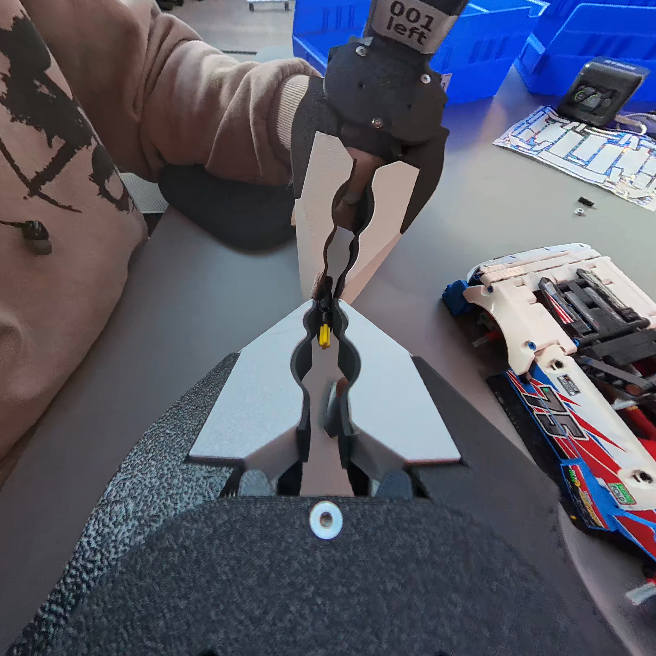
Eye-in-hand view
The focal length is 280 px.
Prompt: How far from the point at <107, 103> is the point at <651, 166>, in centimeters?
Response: It comes to 63.7cm.

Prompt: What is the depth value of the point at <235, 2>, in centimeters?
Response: It's 298.2cm away.

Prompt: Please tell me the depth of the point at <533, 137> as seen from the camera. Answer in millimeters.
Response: 389mm, roughly.

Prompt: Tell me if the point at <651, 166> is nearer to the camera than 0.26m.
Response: No

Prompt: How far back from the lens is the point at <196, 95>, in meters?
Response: It's about 0.264m away.

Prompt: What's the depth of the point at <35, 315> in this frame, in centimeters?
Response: It's 18.0cm away.

